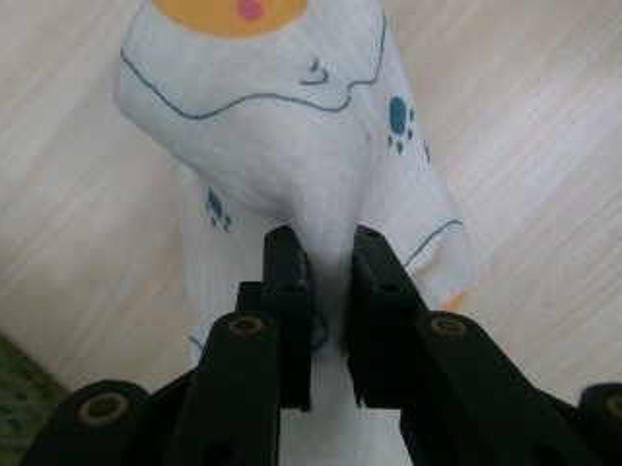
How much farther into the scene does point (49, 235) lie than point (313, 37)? 10.4 cm
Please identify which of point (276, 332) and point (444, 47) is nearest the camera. Point (276, 332)
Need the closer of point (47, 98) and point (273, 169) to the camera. Point (273, 169)
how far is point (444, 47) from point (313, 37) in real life 12.2 cm
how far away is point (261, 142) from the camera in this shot 8.7 cm
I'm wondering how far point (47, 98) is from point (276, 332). 17.4 cm
